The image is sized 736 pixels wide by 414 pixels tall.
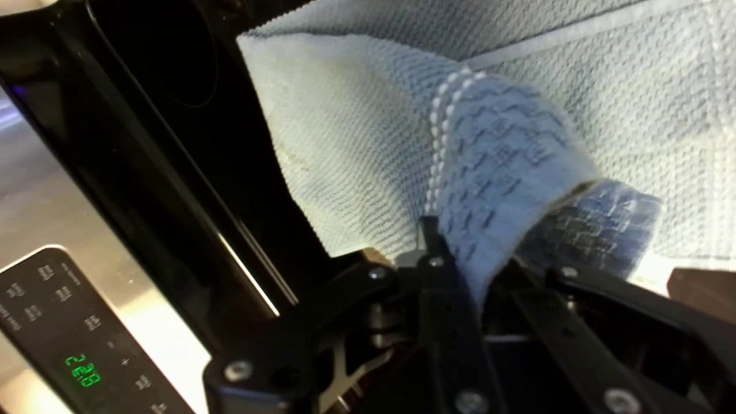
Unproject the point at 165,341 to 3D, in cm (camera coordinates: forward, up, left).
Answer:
(43.5, -13.7, 21.2)

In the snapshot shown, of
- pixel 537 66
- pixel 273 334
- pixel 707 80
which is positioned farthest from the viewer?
pixel 537 66

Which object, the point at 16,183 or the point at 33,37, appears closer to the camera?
the point at 16,183

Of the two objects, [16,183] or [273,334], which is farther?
[16,183]

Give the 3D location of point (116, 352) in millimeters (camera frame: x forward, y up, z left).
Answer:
(417, -143, 252)

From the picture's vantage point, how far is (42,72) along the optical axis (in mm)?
470

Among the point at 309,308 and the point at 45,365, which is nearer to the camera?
the point at 309,308

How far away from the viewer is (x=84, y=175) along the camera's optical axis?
17.01 inches

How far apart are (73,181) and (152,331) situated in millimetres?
168

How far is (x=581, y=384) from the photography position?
75mm

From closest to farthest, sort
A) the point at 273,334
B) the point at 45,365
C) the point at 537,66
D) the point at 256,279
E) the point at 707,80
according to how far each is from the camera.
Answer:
the point at 273,334 → the point at 707,80 → the point at 537,66 → the point at 45,365 → the point at 256,279

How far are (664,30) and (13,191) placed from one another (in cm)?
51.8

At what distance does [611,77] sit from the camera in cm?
21.3

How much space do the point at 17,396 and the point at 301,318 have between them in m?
0.436

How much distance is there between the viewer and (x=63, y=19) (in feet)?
1.617

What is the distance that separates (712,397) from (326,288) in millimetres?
91

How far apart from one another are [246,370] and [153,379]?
1.376 feet

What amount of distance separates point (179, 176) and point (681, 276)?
50.2 centimetres

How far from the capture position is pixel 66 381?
399mm

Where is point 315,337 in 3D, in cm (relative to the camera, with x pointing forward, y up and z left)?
(9.8, -3.0, 1.3)

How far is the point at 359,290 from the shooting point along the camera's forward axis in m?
0.116

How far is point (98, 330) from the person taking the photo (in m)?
0.412

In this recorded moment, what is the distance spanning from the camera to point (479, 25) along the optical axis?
0.234 metres
